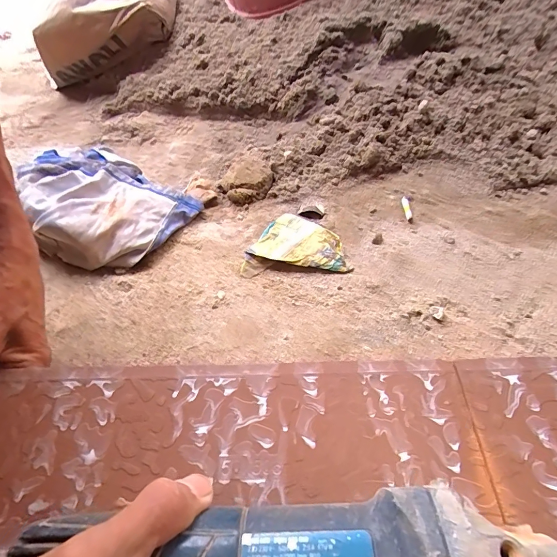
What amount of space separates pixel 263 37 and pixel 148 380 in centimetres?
74.4

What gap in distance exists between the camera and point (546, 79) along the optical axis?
2.180 ft

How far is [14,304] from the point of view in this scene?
313 millimetres

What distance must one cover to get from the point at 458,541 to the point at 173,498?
11.9 cm

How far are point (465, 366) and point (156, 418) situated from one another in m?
0.24

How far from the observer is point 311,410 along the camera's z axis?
284 millimetres

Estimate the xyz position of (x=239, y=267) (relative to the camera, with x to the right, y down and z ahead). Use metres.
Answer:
(-0.051, -0.014, 0.489)

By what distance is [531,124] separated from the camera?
24.75 inches

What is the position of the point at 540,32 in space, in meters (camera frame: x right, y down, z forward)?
(0.478, -0.448, 0.685)

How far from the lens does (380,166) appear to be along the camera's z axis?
23.55 inches

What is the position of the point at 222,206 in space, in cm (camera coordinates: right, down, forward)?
(-9.0, -11.7, 60.8)

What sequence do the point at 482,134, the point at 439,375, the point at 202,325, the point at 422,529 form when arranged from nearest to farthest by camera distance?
the point at 422,529 → the point at 439,375 → the point at 202,325 → the point at 482,134

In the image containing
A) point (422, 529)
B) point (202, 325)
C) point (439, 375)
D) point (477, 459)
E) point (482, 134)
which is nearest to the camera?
point (422, 529)

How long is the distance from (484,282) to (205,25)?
0.80 meters

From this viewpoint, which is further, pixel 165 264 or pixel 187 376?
pixel 165 264

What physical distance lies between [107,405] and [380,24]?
2.518 feet

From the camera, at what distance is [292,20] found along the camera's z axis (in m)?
0.76

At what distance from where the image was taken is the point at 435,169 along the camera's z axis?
0.60m

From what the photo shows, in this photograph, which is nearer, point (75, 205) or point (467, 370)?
point (467, 370)

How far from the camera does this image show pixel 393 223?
1.796 ft

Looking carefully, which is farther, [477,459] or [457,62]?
[457,62]

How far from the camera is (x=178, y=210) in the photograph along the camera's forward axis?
55.6 cm

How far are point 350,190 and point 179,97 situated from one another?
0.45 m
